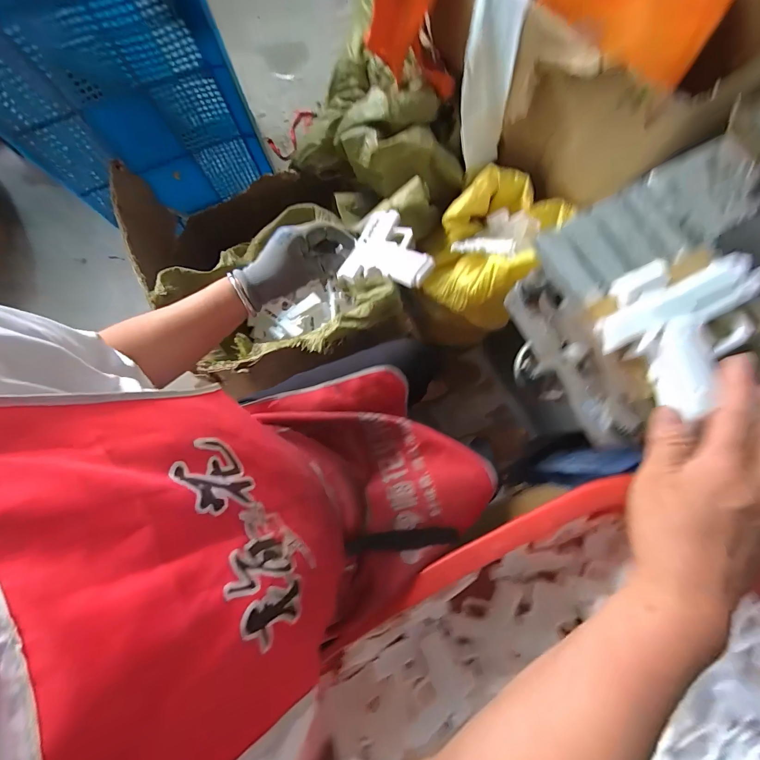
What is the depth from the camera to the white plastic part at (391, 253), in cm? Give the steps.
Edge pixels: (339, 267), (433, 267)
Actual size parallel to the image plane: about 12.2 cm
Size in pixels = 433 - 339 = 94 px
Focal length: about 350 px
Depth = focal length * actual size / size in pixels = 350 * 12.2 / 94 = 45.4 cm
